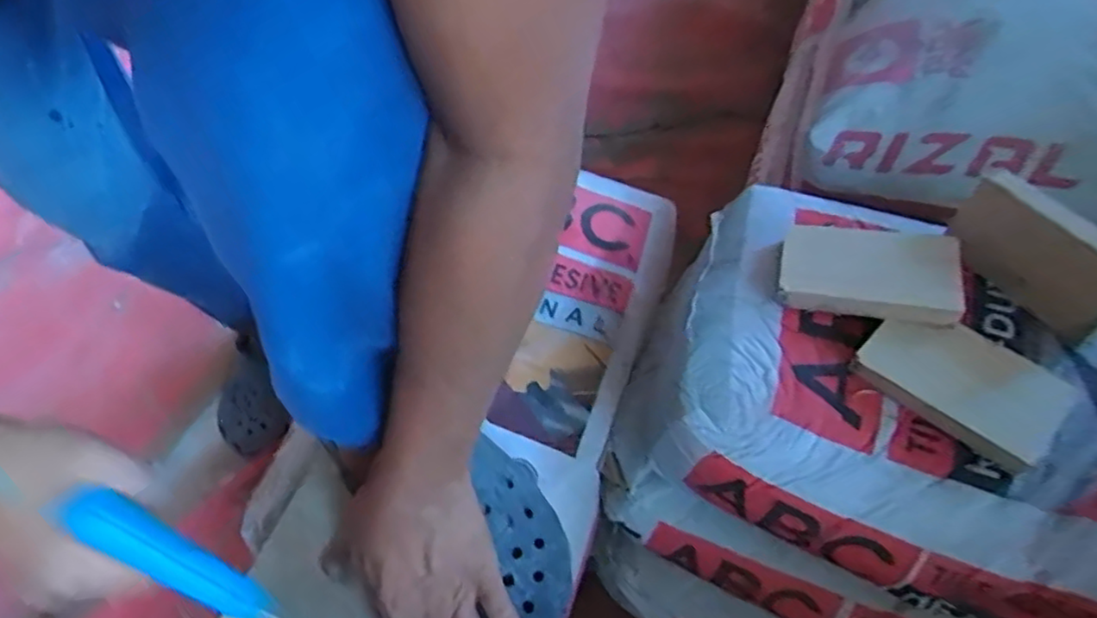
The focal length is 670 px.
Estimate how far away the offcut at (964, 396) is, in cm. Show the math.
Opposite edges: (876, 329), (1056, 435)
Real size ≈ 14.4 cm
Apparent size = √((1056 - 876)² + (435 - 329)²) = 209 px
Depth = focal length · real size / apparent size = 670 · 14.4 / 209 = 46.2 cm
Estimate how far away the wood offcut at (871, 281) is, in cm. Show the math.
Opposite edges: (779, 268), (963, 282)
Real size ≈ 14.1 cm
Apparent size = √((963 - 779)² + (282 - 268)²) = 185 px
Depth = focal length · real size / apparent size = 670 · 14.1 / 185 = 51.1 cm
